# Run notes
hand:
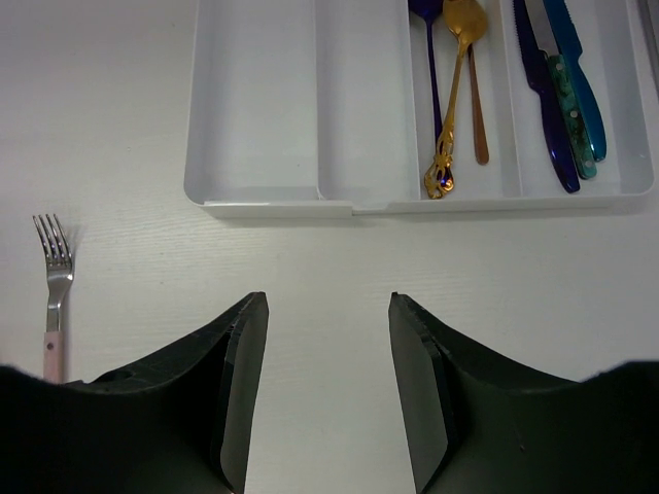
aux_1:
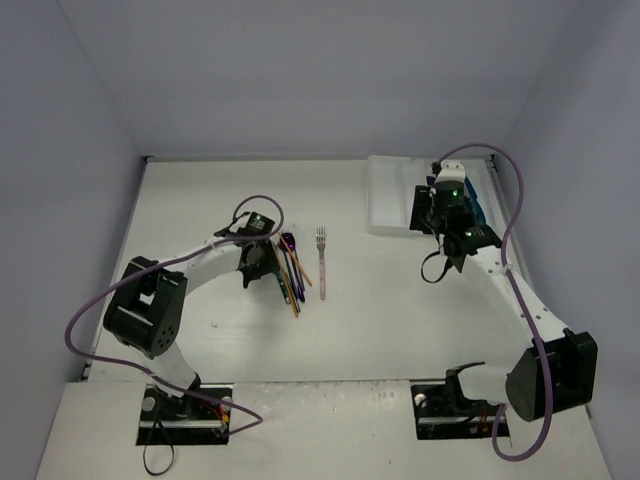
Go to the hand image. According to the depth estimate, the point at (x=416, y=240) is 34.4 centimetres from the camera.
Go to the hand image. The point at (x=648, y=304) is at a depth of 32.7 centimetres.
